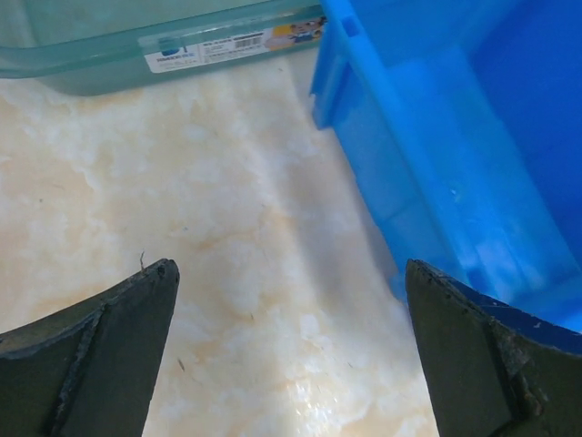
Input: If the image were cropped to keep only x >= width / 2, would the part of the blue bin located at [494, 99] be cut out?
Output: no
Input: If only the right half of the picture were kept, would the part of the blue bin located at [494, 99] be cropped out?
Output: no
